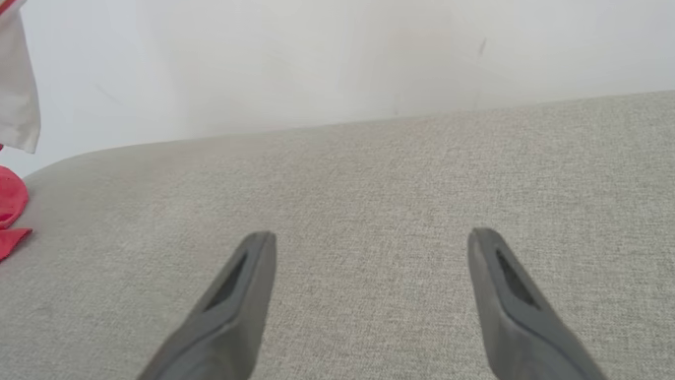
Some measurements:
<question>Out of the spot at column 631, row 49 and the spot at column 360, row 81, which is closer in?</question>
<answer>The spot at column 631, row 49.</answer>
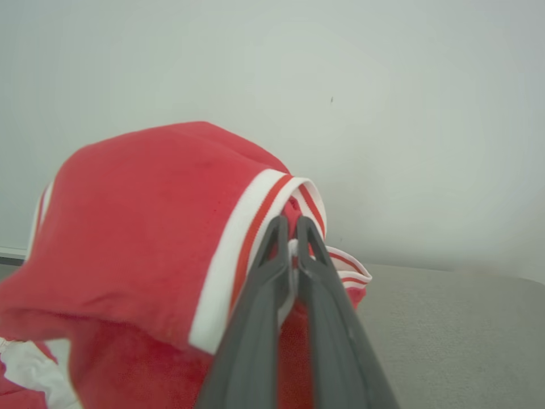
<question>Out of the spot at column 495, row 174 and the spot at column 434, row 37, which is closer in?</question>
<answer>The spot at column 434, row 37.</answer>
